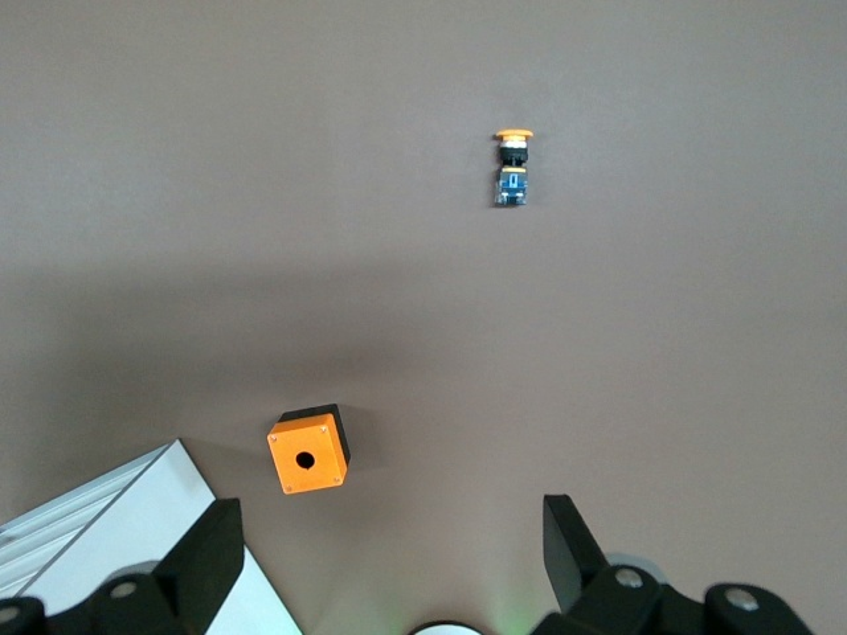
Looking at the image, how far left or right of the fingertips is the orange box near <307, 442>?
12.1 centimetres left
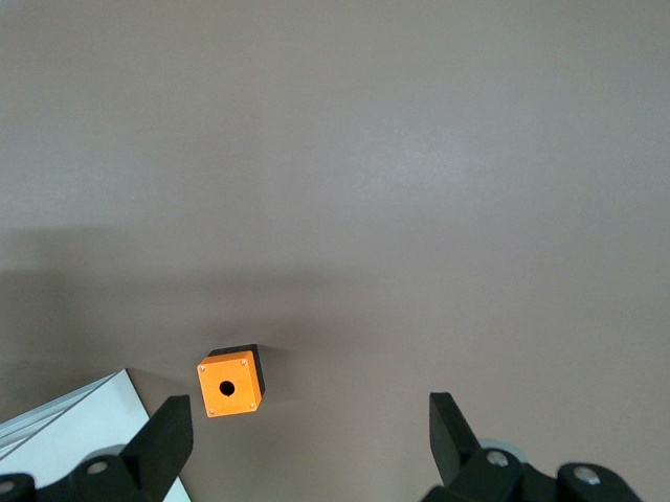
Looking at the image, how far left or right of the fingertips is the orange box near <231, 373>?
13.2 centimetres left
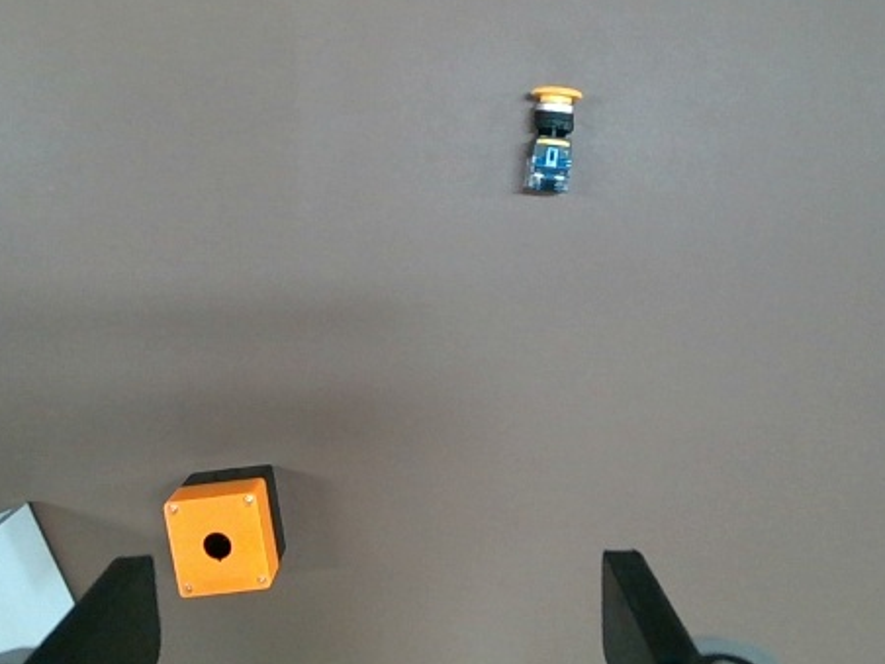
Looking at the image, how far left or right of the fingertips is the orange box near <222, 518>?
14.3 centimetres left
